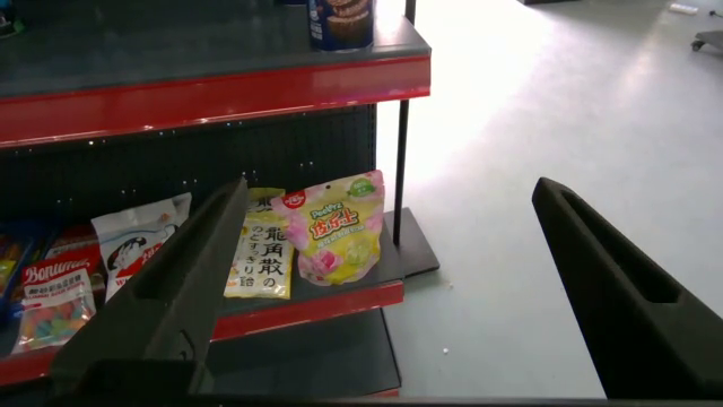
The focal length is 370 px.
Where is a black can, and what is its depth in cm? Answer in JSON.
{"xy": [342, 33], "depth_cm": 34.6}
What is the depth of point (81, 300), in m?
0.62
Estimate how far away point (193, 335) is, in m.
0.08
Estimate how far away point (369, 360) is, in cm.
97.8
